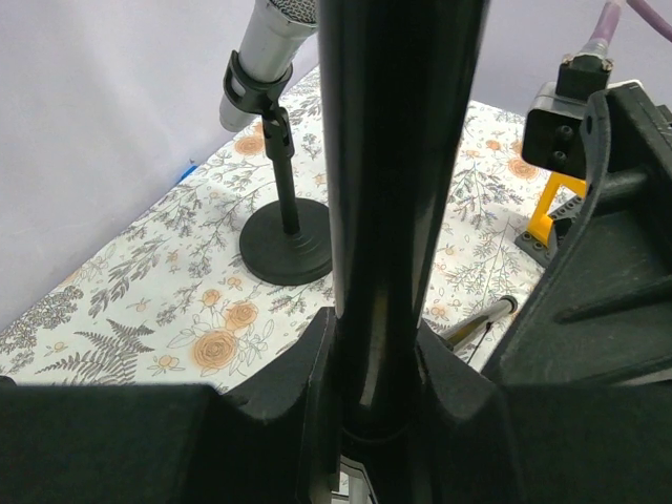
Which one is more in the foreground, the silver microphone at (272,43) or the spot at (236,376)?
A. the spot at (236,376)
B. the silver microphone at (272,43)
B. the silver microphone at (272,43)
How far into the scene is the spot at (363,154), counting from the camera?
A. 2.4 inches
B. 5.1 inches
A. 2.4 inches
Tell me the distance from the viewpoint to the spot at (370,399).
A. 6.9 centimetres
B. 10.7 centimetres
B. 10.7 centimetres
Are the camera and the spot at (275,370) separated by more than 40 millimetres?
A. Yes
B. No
A. Yes
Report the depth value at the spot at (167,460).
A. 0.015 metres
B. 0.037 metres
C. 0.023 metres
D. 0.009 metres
B. 0.037 metres
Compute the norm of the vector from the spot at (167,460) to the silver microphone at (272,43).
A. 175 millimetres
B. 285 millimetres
B. 285 millimetres
